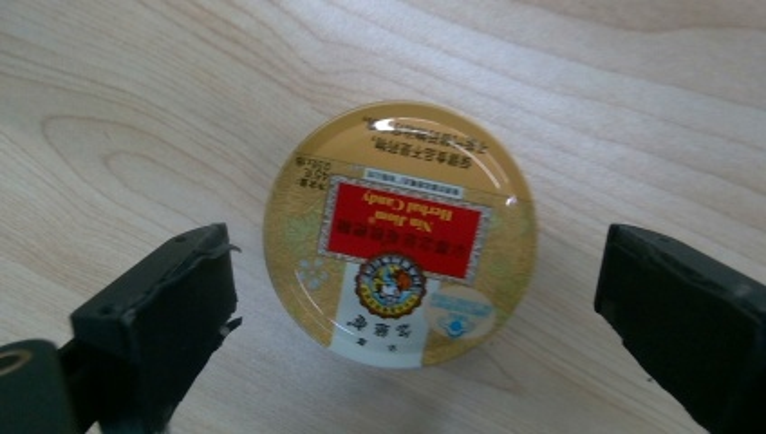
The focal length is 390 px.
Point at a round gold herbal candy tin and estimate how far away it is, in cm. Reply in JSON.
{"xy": [400, 234], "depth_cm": 9.9}
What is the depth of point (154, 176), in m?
0.121
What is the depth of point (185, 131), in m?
0.119
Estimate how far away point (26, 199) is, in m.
0.123
